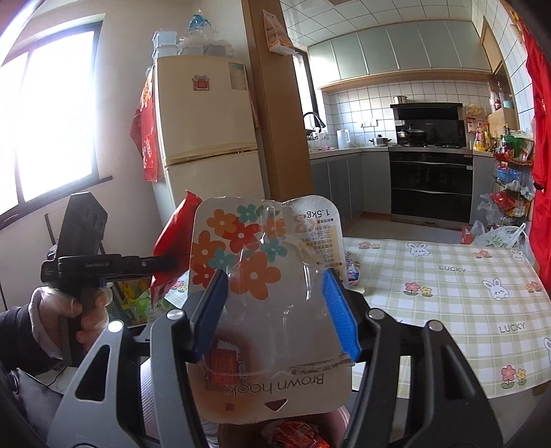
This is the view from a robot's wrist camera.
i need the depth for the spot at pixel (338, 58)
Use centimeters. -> The spot at pixel (338, 58) is at a depth of 194.2 centimeters.
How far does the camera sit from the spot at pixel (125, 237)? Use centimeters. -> From where the picture was taken, the spot at pixel (125, 237) is about 111.6 centimeters away.
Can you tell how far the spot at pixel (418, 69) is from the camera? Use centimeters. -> The spot at pixel (418, 69) appears at a camera distance of 139.3 centimeters.
